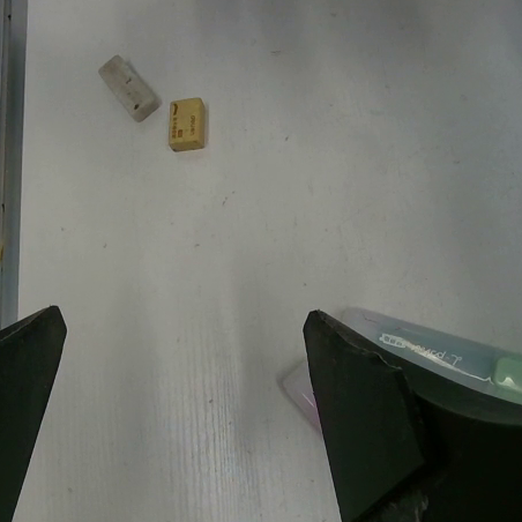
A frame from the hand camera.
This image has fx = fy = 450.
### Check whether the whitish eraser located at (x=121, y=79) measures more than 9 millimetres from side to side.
yes

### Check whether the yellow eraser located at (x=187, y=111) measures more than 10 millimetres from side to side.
yes

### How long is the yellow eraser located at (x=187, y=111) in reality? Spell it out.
thirty-five millimetres

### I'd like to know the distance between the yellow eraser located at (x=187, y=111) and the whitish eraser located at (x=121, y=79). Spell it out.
sixty-six millimetres

